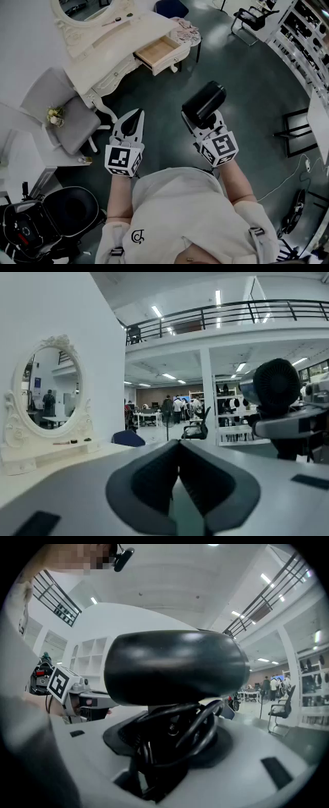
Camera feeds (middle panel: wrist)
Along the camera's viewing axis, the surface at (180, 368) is 4.49 metres out.
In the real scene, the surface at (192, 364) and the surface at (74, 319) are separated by 3.65 metres, point to point.
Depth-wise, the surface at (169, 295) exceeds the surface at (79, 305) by 2.77 metres.
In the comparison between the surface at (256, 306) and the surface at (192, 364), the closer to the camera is the surface at (256, 306).
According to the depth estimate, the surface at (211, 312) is 2.72 metres from the camera.
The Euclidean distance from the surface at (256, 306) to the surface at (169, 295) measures 2.99 metres.
